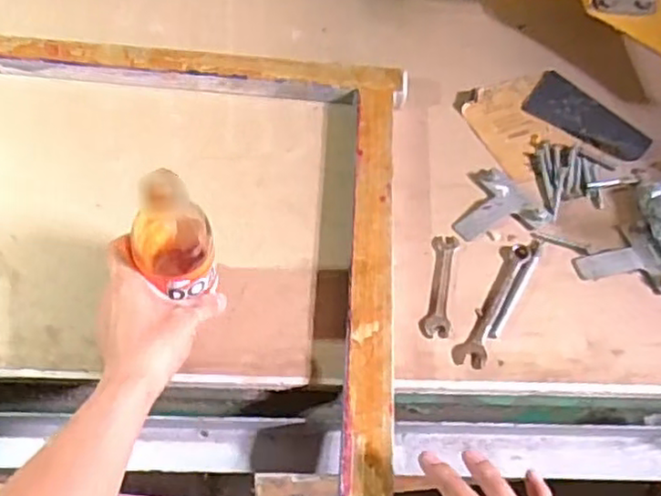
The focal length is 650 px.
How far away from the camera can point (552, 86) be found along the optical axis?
789 mm

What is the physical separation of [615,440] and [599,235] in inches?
7.73

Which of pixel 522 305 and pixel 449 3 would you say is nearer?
pixel 522 305

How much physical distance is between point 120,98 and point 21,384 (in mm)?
330

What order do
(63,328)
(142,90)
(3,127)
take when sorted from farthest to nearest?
(142,90) → (3,127) → (63,328)

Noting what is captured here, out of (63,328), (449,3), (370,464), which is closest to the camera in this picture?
(370,464)

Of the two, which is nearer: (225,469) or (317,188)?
(225,469)

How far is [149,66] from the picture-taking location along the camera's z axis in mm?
730

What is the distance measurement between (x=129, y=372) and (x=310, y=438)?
204 millimetres

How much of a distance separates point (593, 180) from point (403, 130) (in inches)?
8.05

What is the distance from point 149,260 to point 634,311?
0.44 metres

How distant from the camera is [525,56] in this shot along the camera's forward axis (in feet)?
2.68

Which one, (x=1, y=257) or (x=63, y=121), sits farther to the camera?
(x=63, y=121)

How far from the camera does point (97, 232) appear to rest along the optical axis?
65.5 centimetres

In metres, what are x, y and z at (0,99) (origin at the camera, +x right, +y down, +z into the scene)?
(-0.352, -0.158, 0.670)

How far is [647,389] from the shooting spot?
1.958 feet

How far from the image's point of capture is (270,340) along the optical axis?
58.8 centimetres

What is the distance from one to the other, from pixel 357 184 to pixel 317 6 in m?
0.31

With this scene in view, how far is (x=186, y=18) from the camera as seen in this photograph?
826mm

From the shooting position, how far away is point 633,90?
811 mm

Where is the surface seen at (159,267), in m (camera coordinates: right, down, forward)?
(-0.138, 0.016, 0.518)

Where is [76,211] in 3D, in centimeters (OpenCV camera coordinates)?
(-26.1, -3.8, 65.2)

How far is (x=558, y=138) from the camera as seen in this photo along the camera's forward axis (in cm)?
74.0
